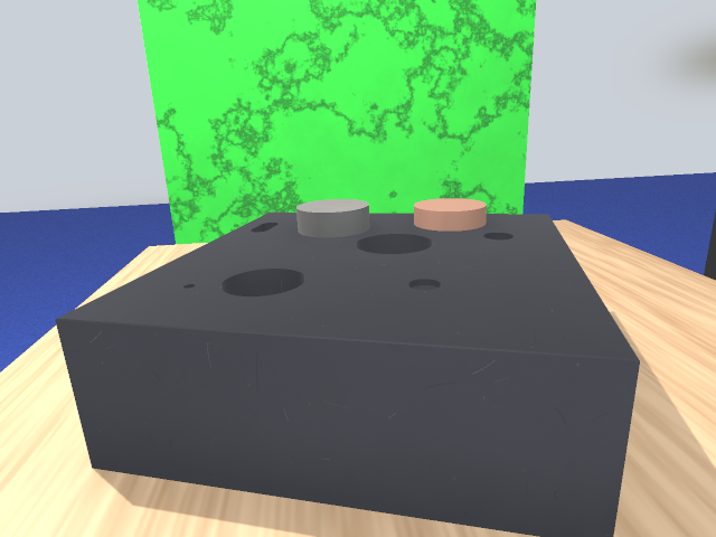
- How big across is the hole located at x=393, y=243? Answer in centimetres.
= 4.6
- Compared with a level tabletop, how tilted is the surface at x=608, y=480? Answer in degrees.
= 90
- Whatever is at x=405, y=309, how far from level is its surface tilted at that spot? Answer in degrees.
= 0
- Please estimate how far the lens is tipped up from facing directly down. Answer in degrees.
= 72
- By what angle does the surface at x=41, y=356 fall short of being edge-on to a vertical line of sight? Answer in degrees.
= 90
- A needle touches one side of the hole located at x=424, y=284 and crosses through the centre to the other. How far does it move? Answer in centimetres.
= 1.5
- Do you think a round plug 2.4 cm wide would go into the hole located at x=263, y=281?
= yep
